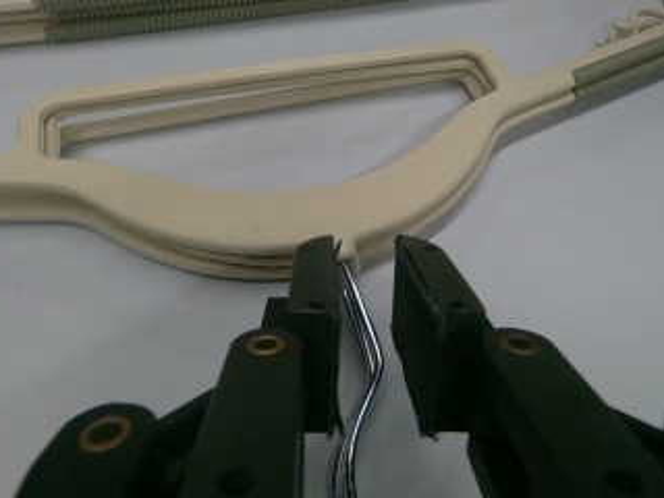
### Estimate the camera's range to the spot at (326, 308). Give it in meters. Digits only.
0.075

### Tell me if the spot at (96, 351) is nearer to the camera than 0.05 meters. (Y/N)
N

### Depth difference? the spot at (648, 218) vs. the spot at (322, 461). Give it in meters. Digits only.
0.044

